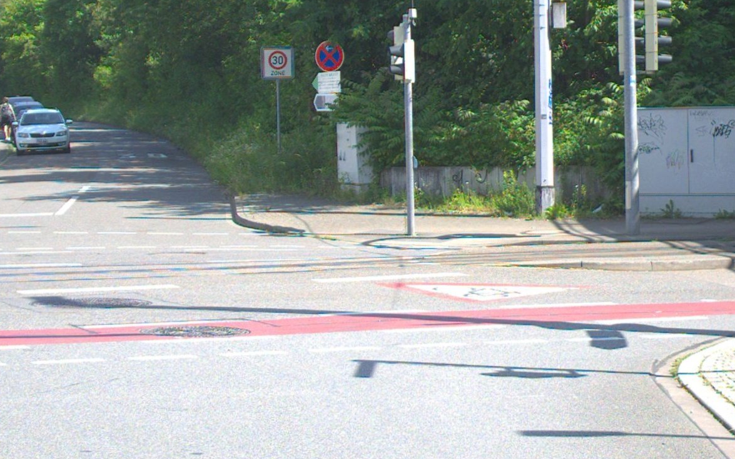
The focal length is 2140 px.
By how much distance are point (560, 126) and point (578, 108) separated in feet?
9.14

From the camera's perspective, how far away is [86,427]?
1144 centimetres

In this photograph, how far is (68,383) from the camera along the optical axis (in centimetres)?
1343

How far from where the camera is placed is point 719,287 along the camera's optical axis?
20.9m

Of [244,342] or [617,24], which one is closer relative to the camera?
[244,342]

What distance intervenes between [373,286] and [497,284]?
123 centimetres

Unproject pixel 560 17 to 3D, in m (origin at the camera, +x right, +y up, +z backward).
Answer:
(3.07, 3.37, -34.07)

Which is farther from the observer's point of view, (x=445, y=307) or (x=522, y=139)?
(x=522, y=139)

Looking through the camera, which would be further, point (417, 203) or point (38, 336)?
point (417, 203)

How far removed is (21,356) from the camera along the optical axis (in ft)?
48.9

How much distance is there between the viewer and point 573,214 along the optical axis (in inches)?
1342

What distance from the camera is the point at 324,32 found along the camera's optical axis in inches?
1645

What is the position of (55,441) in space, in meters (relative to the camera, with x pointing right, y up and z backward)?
(-1.59, -1.07, -11.01)

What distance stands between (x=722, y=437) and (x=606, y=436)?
61 centimetres

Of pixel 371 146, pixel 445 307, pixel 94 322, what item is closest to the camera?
pixel 94 322

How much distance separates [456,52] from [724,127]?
664 cm

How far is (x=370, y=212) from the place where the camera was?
115 feet

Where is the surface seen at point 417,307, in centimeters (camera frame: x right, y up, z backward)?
(44, -68, -1877)

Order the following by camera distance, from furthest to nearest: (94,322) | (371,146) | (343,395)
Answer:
(371,146), (94,322), (343,395)

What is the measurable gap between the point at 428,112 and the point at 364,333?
2042 centimetres

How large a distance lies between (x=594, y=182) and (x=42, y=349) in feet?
69.0

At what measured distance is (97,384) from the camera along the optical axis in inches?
527

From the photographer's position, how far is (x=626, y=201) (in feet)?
114
